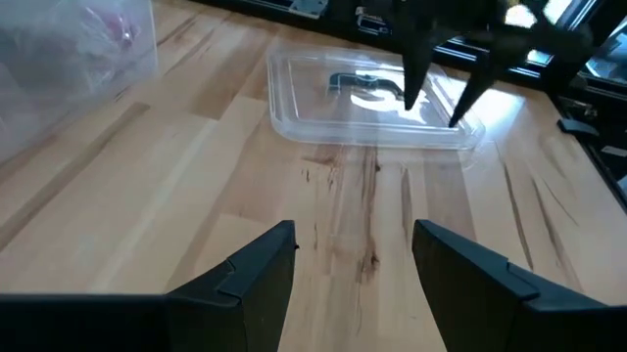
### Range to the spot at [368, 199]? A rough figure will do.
12 inches.

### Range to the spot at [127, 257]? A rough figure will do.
8 inches.

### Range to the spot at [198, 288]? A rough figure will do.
2 inches.

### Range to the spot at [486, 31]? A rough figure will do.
10 inches.

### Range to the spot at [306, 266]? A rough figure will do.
9 inches.

